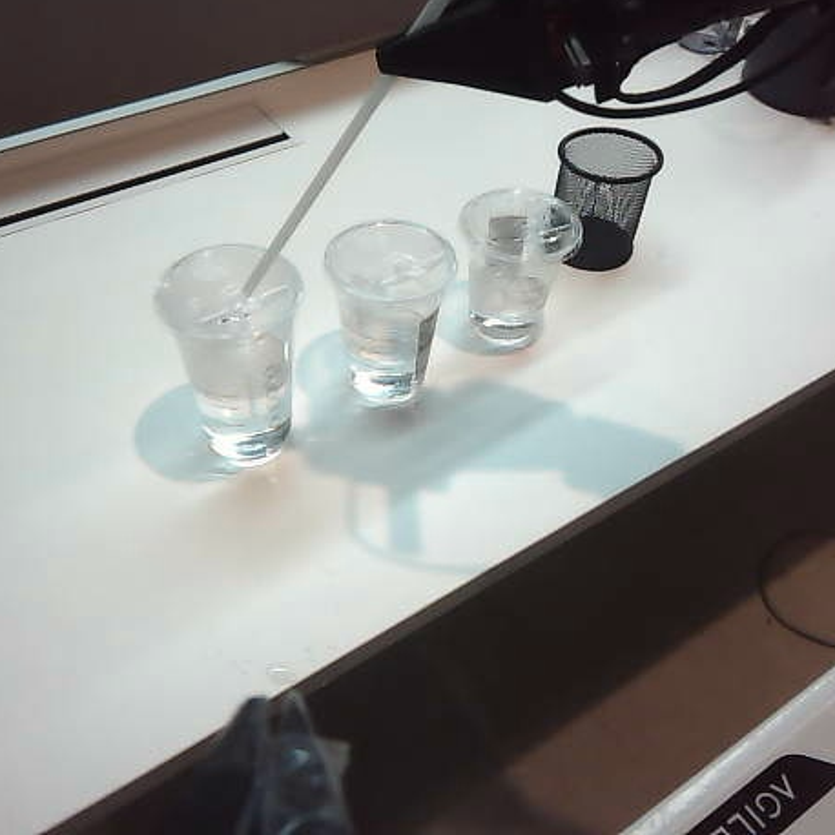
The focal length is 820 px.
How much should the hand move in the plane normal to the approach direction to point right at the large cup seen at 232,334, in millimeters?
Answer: left: 71, then down: 135
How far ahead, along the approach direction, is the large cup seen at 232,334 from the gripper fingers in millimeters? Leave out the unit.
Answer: 406
